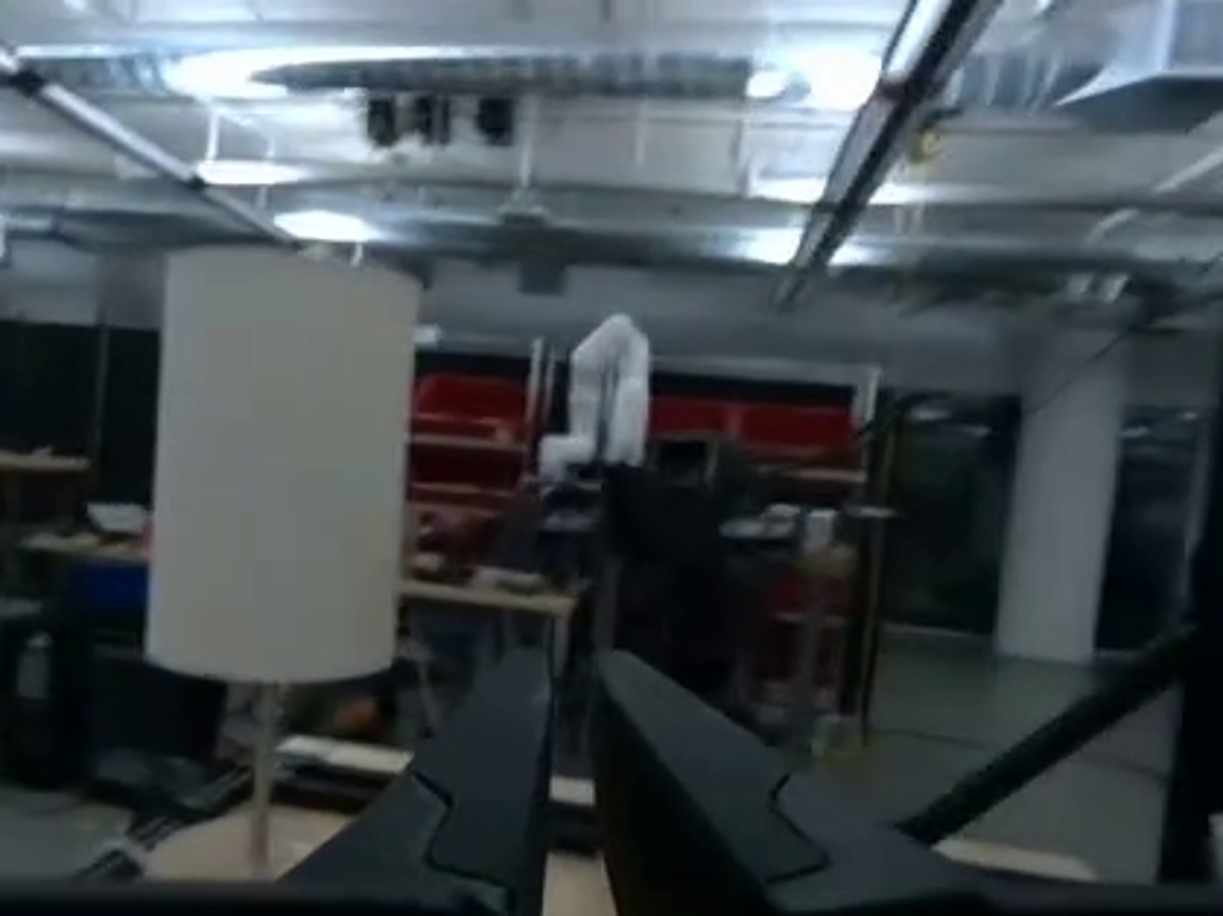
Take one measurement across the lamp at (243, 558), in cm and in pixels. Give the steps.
Actual span ≈ 14.7 cm
Opposite edges: (153, 554), (398, 566)
Apparent span = √((398 - 153)² + (566 - 554)²) = 245 px
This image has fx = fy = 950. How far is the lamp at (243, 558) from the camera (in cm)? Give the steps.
Distance from the camera = focal length · actual span / apparent span = 950 · 14.7 / 245 = 57.0 cm
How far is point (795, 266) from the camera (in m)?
4.768
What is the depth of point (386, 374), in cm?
57.8
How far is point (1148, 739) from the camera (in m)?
4.427
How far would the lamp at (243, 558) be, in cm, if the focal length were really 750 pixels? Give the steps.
Distance from the camera = focal length · actual span / apparent span = 750 · 14.7 / 245 = 45.0 cm
